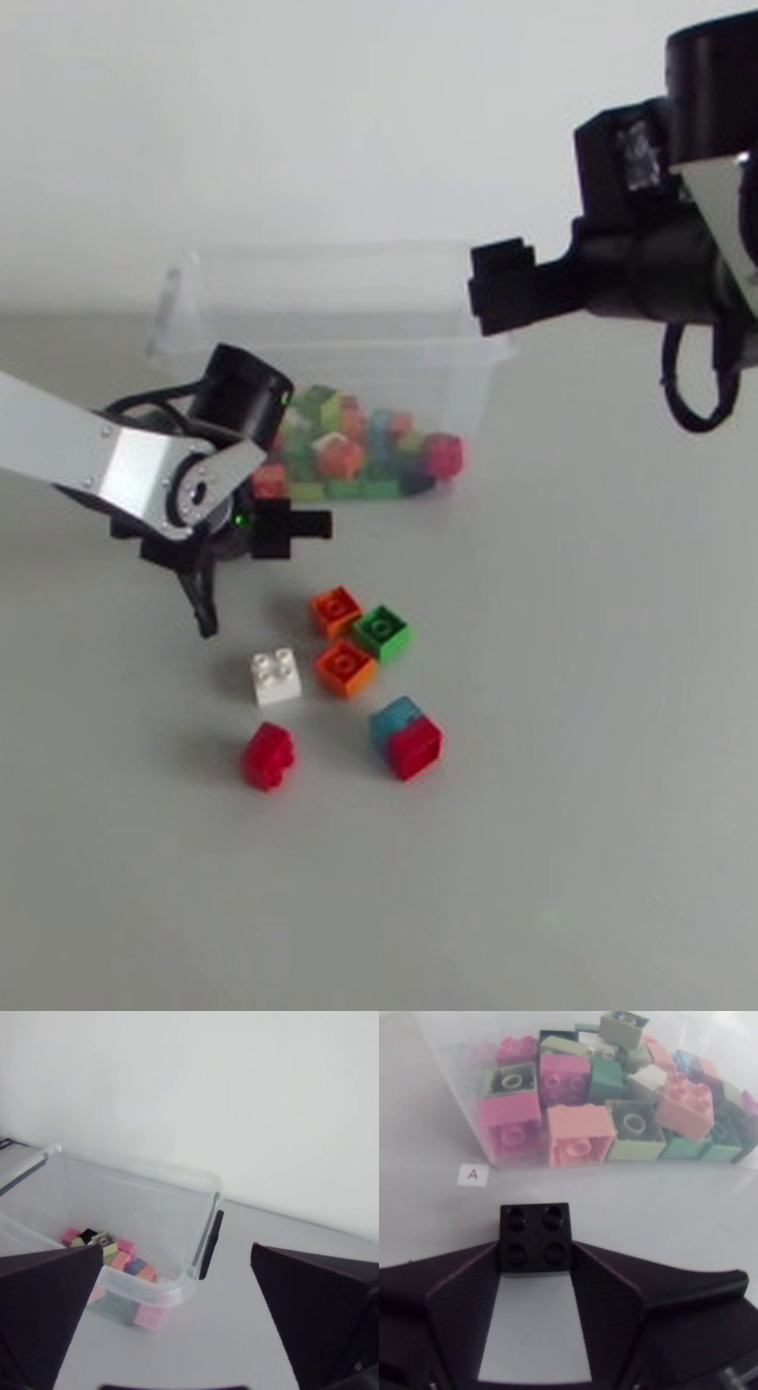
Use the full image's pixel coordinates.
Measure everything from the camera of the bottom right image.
To grasp the small black duplo brick at pixel x=536, y=1234, the gripper must open about 3.1 centimeters.
The small black duplo brick at pixel x=536, y=1234 sits 10.0 centimeters from the camera.
